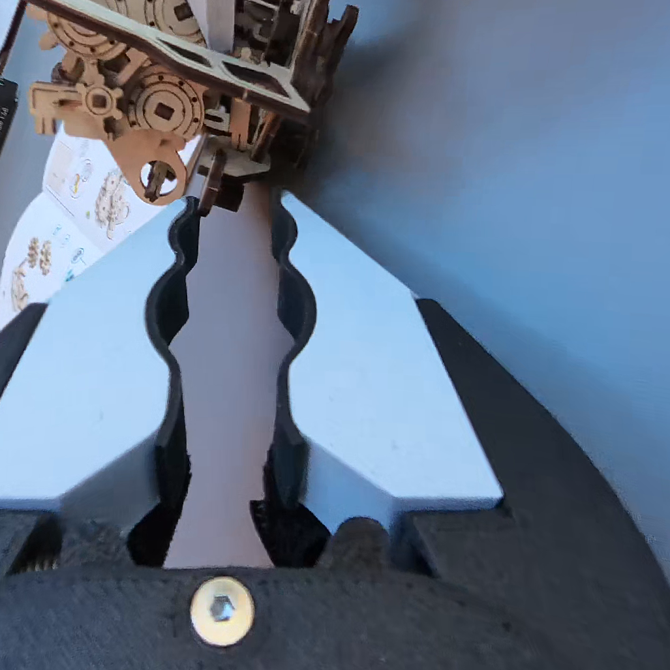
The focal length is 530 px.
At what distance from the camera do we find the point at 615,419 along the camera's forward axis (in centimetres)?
10.8

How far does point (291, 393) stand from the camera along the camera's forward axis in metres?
0.080

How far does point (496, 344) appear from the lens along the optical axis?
121 millimetres

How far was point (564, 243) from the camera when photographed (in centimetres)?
11.4

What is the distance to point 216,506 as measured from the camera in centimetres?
16.9

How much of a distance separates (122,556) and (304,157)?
0.118m

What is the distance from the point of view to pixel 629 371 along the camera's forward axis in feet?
0.352

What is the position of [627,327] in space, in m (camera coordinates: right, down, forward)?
(0.051, -0.003, 0.108)

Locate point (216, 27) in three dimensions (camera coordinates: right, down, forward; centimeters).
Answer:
(-2.6, -6.8, 10.3)

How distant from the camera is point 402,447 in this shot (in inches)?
2.98

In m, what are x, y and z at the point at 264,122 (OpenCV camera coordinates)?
(-0.018, -0.055, 0.126)

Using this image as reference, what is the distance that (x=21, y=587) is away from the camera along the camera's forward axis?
5.2 centimetres

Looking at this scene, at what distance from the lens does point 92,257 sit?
228 mm
